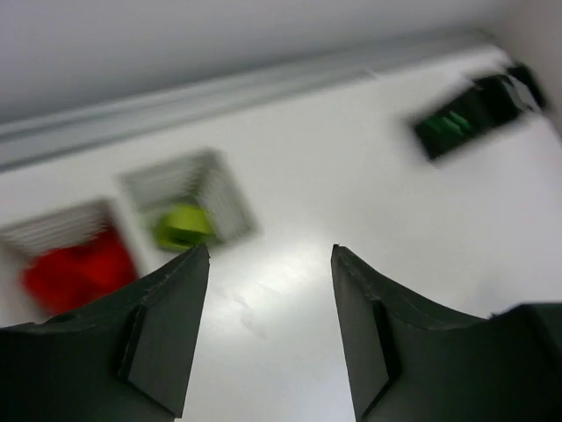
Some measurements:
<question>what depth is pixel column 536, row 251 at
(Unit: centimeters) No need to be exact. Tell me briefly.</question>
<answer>From the viewpoint of this photo, pixel column 536, row 251 is 55 centimeters away.</answer>
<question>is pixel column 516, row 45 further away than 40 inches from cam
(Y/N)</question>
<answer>N</answer>
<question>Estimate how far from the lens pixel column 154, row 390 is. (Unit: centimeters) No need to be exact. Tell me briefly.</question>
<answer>The distance between the lens and pixel column 154, row 390 is 9 centimeters.</answer>
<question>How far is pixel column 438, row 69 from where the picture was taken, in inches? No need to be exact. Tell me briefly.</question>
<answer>The range from the camera to pixel column 438, row 69 is 24 inches.</answer>
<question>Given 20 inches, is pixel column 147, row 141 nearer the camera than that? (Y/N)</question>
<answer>Y</answer>
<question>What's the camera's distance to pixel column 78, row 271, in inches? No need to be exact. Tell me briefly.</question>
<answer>Along the camera's viewing axis, pixel column 78, row 271 is 9 inches out.</answer>
